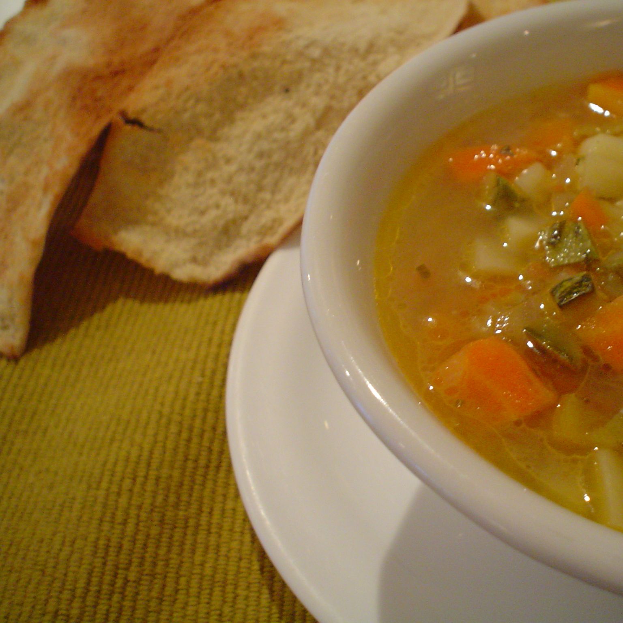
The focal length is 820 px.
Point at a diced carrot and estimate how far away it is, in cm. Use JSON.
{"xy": [493, 382], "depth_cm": 13.1}
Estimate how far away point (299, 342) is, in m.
0.166
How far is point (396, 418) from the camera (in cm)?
11.4
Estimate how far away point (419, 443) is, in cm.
11.2
